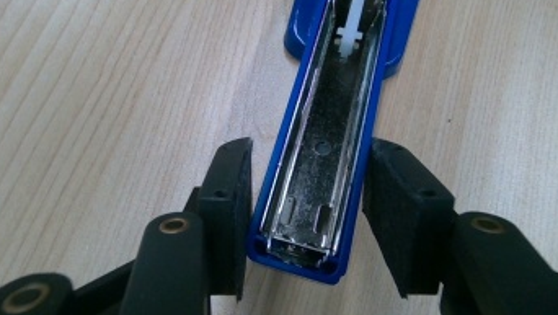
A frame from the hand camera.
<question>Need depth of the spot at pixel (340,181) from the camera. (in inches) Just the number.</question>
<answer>3.3</answer>
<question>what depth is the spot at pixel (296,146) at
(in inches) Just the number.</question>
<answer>3.5</answer>
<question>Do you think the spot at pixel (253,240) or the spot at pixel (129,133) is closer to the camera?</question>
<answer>spot at pixel (253,240)</answer>
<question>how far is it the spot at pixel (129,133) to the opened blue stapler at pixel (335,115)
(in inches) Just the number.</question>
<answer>3.6</answer>
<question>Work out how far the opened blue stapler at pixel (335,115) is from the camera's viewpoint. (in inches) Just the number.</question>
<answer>3.6</answer>
